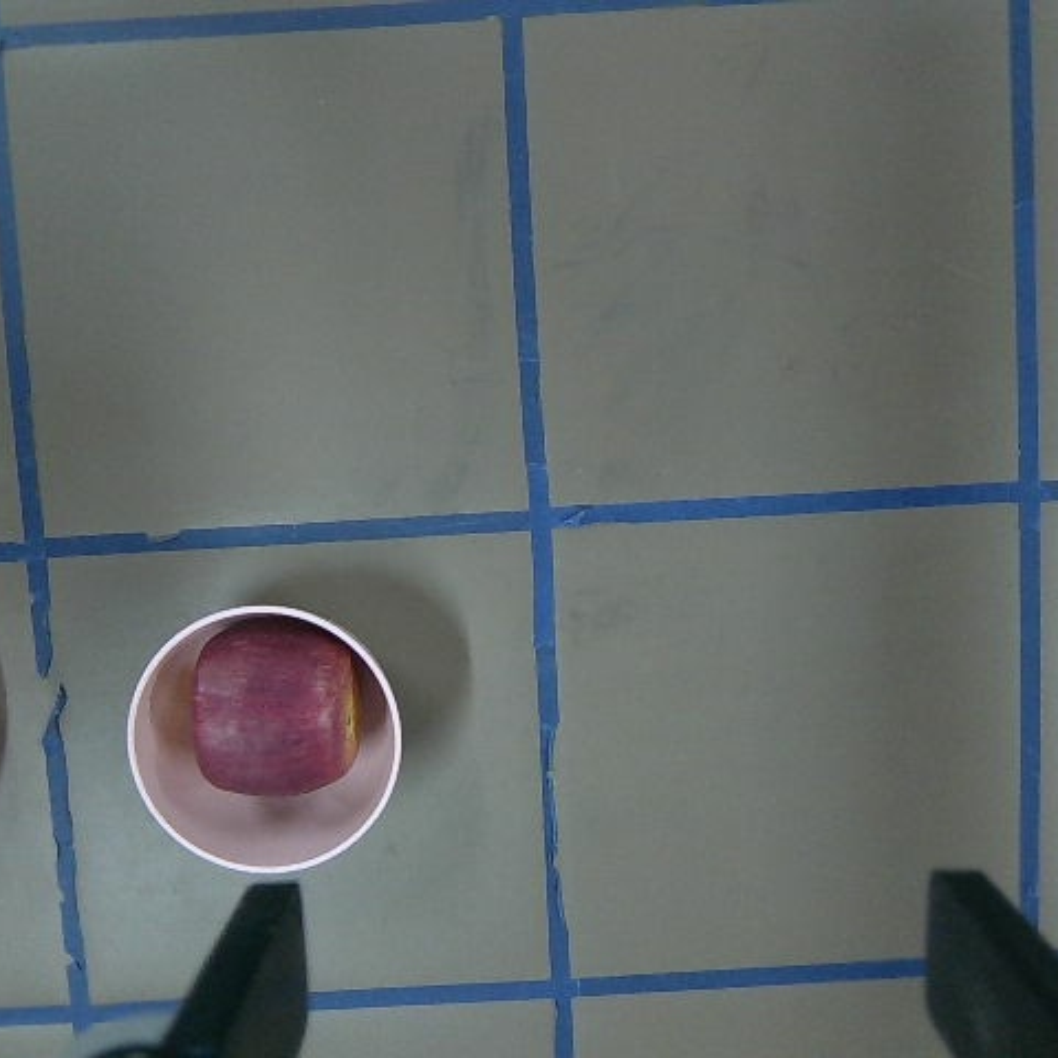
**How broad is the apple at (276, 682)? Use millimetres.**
72

